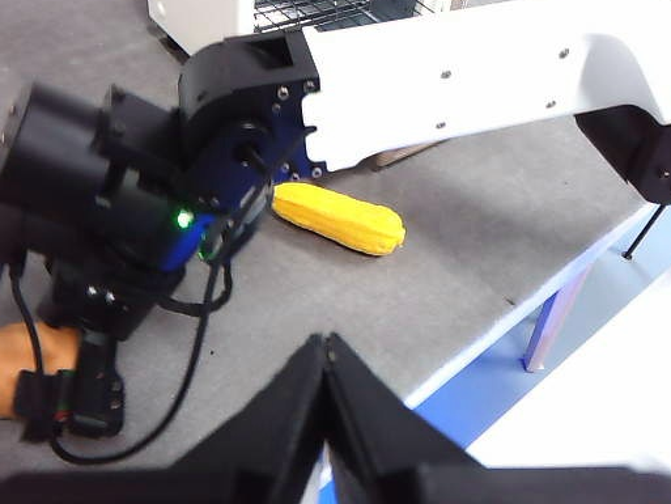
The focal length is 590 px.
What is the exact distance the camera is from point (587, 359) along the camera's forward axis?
1.670 feet

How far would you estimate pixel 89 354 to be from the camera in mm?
394

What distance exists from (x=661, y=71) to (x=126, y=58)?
59.5 cm

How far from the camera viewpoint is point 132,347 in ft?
1.50

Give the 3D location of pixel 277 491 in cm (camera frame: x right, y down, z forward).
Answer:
(-0.7, 3.1, 7.7)

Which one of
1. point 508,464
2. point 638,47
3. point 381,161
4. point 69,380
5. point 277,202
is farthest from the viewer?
point 381,161

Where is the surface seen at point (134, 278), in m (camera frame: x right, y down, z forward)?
(-0.120, 0.016, 0.352)

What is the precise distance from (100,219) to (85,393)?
13.5 centimetres

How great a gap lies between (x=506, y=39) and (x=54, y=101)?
225mm

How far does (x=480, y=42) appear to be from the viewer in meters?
0.29

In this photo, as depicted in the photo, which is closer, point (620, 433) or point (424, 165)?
point (620, 433)

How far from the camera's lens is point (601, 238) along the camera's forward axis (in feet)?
2.02

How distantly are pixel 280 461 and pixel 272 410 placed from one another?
1.5 cm

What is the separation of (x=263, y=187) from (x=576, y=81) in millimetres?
179

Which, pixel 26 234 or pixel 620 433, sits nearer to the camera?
pixel 26 234

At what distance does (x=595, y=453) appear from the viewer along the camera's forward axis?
0.45 metres

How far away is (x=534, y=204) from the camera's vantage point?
0.64m

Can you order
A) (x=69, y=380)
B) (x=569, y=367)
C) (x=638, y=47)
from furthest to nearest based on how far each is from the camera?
1. (x=569, y=367)
2. (x=69, y=380)
3. (x=638, y=47)

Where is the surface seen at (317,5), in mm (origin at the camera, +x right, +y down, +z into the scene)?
(-24, -326, 777)

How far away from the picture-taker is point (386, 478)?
0.220ft

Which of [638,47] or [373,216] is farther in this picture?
[373,216]

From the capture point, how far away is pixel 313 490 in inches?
4.23

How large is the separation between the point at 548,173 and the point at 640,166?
0.997ft
